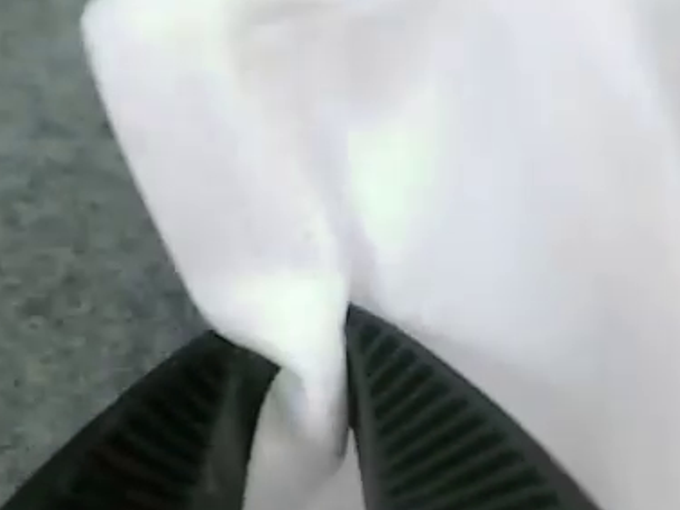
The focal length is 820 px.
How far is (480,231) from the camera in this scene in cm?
12.7

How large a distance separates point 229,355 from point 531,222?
50 mm

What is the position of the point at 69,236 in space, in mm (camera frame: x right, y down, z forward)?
(-38, -3, 114)

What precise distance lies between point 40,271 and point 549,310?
77mm

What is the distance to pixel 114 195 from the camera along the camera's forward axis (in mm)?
112

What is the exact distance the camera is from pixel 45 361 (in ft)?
0.407

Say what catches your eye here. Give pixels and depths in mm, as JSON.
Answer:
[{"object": "white shirt", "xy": [527, 145], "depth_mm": 124}]

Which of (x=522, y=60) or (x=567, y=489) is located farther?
(x=522, y=60)

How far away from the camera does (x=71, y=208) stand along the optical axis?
112mm

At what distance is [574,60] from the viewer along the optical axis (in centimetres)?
11.9

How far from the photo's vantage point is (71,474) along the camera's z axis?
9.4 centimetres

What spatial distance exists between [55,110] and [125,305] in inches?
1.21

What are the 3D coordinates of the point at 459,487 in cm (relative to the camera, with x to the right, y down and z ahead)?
(1.3, 2.6, 9.3)

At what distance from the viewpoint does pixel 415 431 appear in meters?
0.101

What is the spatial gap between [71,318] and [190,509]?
42 mm

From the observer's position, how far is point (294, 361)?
12.1cm

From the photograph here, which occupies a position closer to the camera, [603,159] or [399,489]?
[399,489]

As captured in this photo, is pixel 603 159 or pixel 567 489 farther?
pixel 603 159
